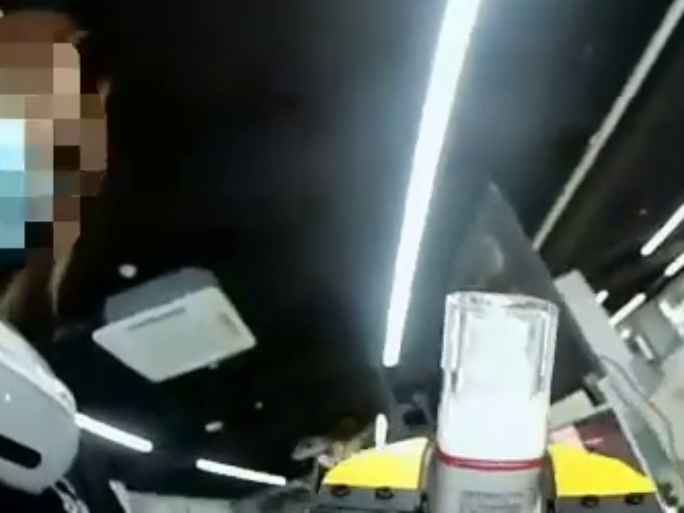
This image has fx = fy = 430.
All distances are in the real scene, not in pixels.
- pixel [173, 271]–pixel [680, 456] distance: 4.34 m.
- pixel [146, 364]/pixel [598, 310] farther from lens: Pixel [598, 310].
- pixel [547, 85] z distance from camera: 2.50 m.
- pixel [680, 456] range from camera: 2.66 m.
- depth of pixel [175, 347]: 2.93 m.
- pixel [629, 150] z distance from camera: 3.10 m.
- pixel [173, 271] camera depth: 2.77 m.
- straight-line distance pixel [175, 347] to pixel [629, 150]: 4.02 m.
